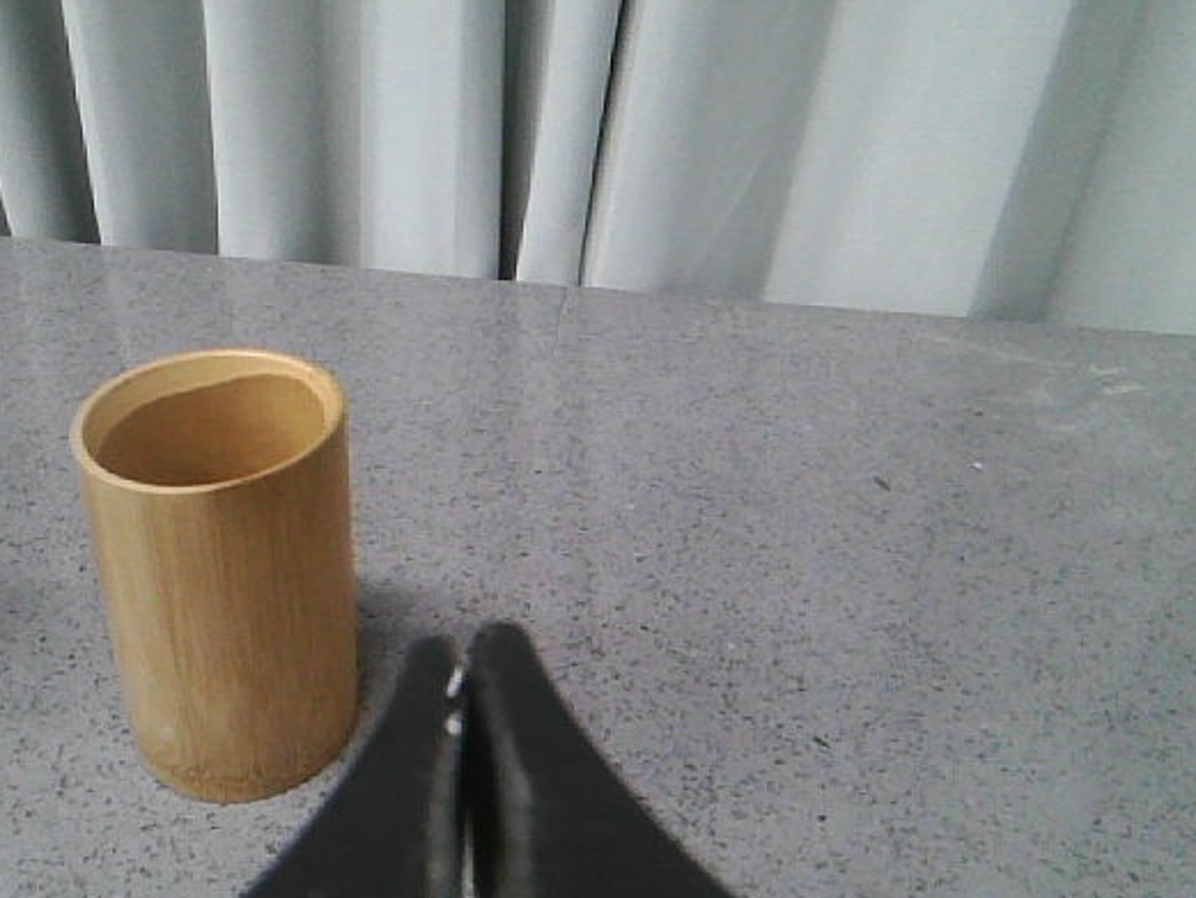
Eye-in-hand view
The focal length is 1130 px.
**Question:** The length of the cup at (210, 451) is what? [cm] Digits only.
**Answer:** 14.6

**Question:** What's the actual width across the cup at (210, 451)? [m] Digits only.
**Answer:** 0.075

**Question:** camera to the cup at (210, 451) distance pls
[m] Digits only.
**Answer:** 0.387

